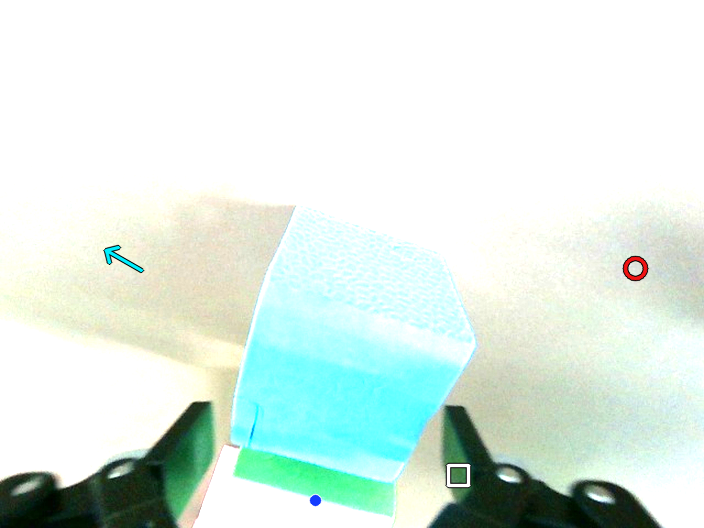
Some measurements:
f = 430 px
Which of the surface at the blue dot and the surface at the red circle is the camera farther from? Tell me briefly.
The farther one is the surface at the red circle.

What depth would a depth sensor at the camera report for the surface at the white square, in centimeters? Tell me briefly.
Around 12.9 cm.

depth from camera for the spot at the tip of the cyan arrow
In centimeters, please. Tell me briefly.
Roughly 16.8 cm.

